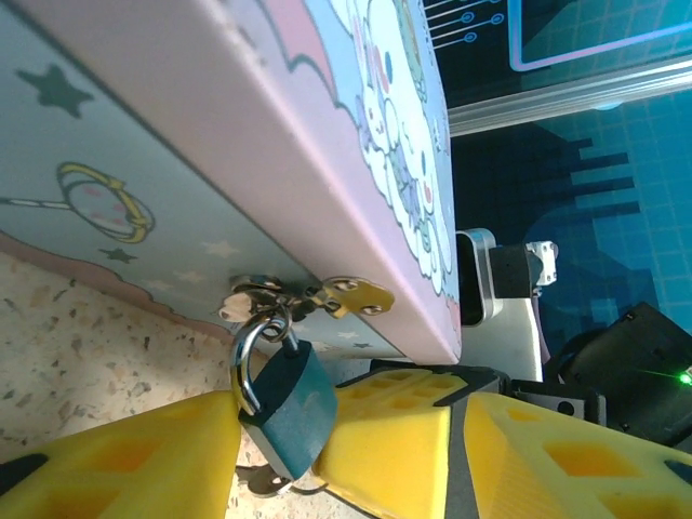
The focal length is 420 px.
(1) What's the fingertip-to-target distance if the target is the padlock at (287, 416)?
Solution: 1.5 cm
